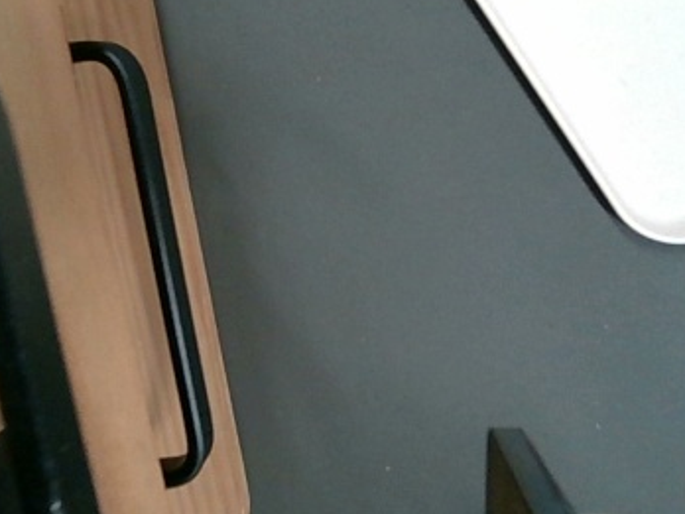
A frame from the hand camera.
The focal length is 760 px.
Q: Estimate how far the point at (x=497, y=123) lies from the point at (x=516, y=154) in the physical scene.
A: 2 centimeters
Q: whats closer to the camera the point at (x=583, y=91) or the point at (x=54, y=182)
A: The point at (x=54, y=182)
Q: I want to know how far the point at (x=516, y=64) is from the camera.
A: 37 centimeters
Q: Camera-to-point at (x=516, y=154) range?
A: 38 centimeters
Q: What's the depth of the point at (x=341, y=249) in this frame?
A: 40 centimeters
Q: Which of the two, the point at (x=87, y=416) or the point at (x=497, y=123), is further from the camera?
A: The point at (x=497, y=123)
